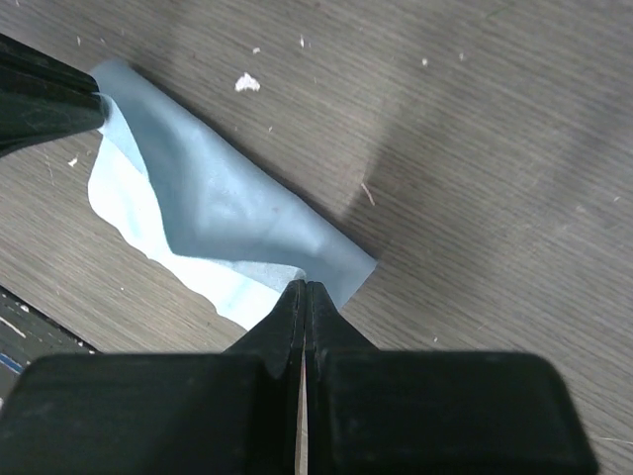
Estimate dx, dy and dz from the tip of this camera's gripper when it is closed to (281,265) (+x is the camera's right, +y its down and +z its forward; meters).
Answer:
(-0.010, -0.008, 0.012)

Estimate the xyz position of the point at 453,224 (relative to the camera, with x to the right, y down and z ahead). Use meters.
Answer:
(0.054, -0.007, 0.148)

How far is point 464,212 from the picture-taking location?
5.73 inches

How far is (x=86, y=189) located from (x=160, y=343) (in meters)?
0.09

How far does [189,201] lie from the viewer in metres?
0.16

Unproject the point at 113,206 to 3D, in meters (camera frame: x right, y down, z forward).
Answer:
(-0.101, -0.018, 0.198)

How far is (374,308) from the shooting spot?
17.2 centimetres

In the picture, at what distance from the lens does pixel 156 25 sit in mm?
156

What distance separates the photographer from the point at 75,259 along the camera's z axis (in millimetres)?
221

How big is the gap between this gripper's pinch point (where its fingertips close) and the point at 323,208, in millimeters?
35

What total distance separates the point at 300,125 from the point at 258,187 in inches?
1.17

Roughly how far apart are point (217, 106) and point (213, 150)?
19 millimetres

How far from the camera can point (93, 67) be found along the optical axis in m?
0.17

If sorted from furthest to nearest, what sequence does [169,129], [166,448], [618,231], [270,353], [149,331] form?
1. [149,331]
2. [169,129]
3. [618,231]
4. [270,353]
5. [166,448]

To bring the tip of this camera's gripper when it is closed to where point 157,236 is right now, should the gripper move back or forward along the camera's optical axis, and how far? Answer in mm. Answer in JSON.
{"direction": "forward", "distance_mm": 46}

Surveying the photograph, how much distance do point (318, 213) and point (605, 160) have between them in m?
0.10

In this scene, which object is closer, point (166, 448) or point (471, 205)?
point (166, 448)

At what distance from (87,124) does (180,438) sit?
143 millimetres

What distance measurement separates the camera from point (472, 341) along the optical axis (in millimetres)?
163

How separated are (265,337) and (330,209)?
0.273ft

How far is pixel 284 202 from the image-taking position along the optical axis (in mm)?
158

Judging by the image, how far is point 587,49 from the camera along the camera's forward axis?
11.7 centimetres

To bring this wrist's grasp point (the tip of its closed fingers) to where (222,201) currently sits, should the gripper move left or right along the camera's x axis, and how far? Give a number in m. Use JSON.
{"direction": "left", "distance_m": 0.035}

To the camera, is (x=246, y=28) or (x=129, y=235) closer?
(x=246, y=28)

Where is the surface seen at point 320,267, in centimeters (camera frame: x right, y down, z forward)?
(0.4, 1.0, 15.9)

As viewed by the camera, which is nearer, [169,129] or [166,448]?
[166,448]

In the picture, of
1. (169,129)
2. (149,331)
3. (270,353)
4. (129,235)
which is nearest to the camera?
(270,353)
